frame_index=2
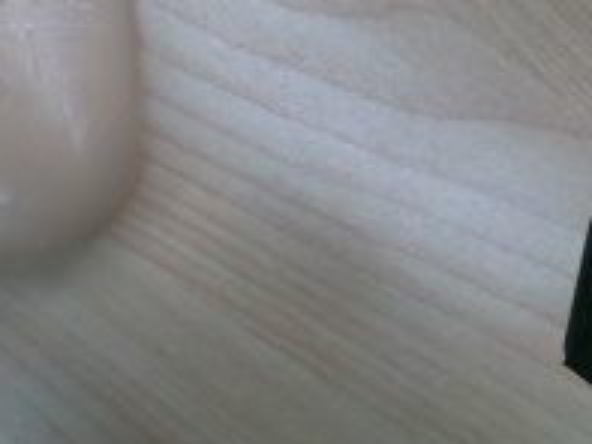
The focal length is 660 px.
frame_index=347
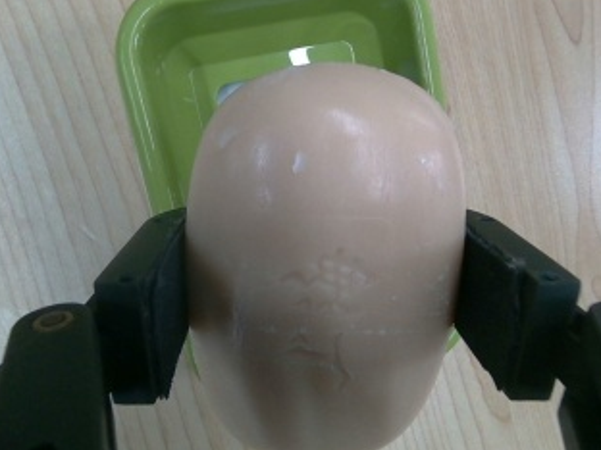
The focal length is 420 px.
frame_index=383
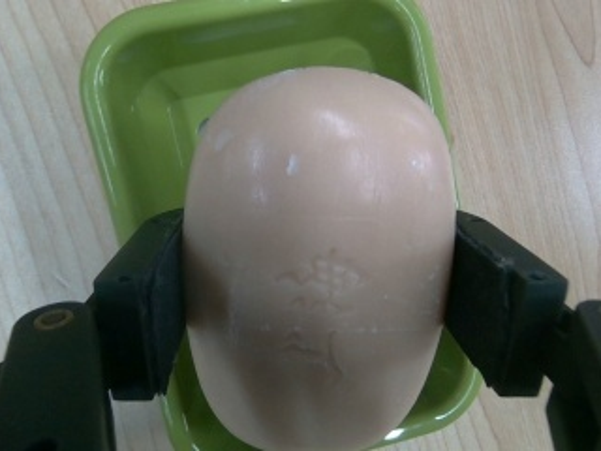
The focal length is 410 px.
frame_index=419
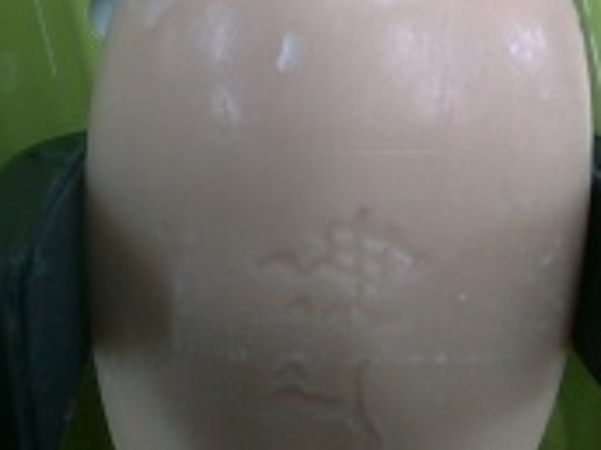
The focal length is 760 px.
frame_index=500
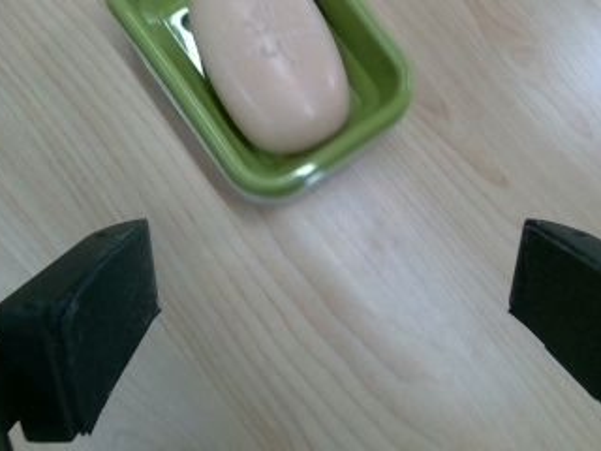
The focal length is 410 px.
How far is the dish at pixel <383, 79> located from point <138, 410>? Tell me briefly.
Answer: Around 18.8 cm.
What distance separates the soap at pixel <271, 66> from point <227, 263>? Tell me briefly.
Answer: 9.1 cm or so.
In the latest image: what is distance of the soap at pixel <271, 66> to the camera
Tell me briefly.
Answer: 17.0 cm or so.
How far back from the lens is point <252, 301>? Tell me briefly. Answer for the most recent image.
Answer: Somewhere near 19.5 cm.
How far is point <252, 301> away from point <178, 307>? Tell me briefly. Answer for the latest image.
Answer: Roughly 3.4 cm.
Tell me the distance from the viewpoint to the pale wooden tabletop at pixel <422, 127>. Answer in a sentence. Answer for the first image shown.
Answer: The camera is 15.2 cm from the pale wooden tabletop at pixel <422, 127>.
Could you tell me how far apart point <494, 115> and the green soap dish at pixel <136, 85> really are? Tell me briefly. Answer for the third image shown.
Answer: Around 12.2 cm, point to point.
